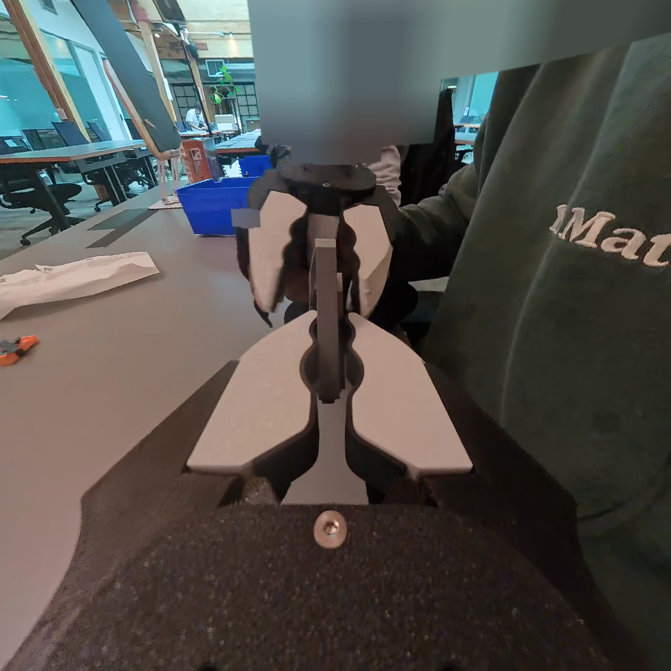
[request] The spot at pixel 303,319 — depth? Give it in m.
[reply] 0.117
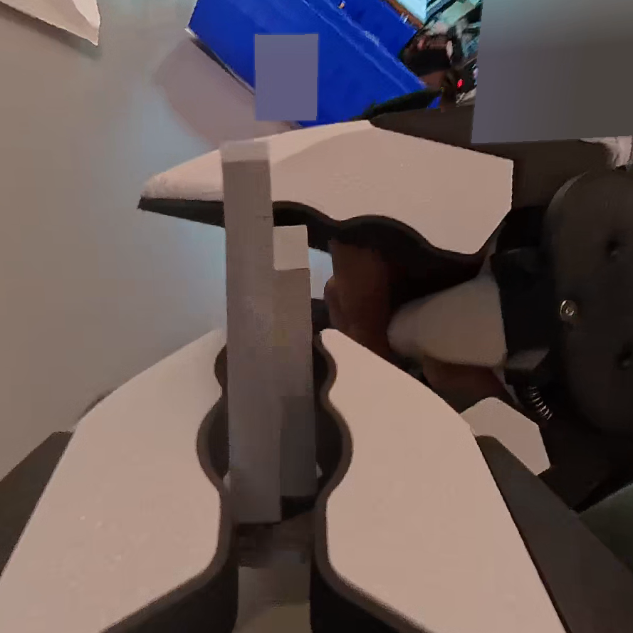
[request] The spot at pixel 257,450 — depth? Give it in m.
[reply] 0.088
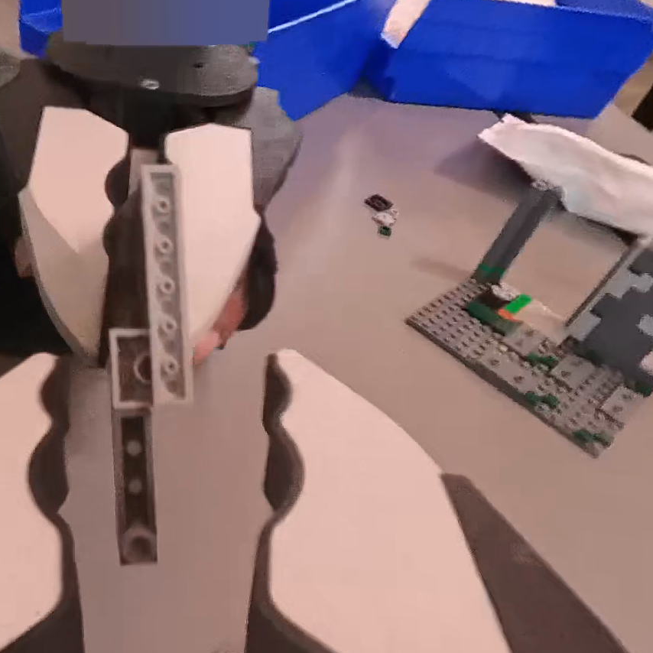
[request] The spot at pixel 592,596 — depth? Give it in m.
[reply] 0.305
